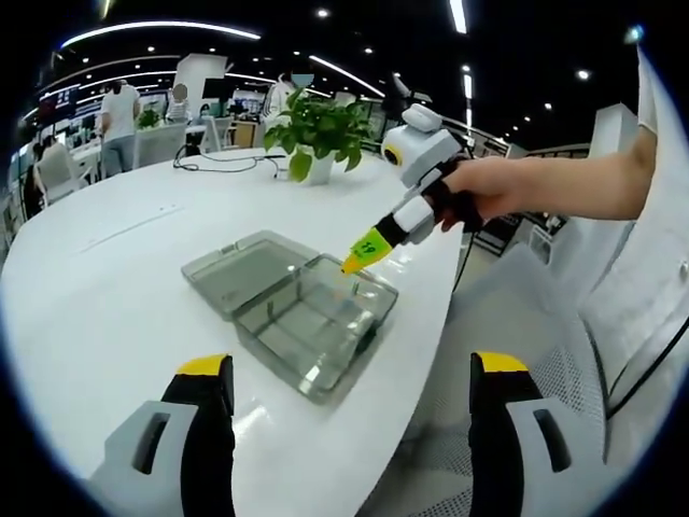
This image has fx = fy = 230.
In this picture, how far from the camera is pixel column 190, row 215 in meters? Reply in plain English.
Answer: Seen from the camera, pixel column 190, row 215 lies at a depth of 0.397 m.
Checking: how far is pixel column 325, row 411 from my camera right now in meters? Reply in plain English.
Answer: Looking through the camera, pixel column 325, row 411 is about 0.176 m away.
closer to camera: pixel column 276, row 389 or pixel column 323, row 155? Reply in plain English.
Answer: Of pixel column 276, row 389 and pixel column 323, row 155, the shallower in depth is pixel column 276, row 389.
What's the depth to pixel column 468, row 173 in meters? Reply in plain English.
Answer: The depth of pixel column 468, row 173 is 0.191 m.
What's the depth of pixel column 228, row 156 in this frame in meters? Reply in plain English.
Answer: The image puts pixel column 228, row 156 at a depth of 0.893 m.
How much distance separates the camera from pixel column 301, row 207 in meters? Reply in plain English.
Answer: Pixel column 301, row 207 sits 0.546 m from the camera.
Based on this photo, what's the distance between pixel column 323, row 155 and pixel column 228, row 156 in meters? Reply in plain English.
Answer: The real-world distance between pixel column 323, row 155 and pixel column 228, row 156 is approximately 0.569 m.
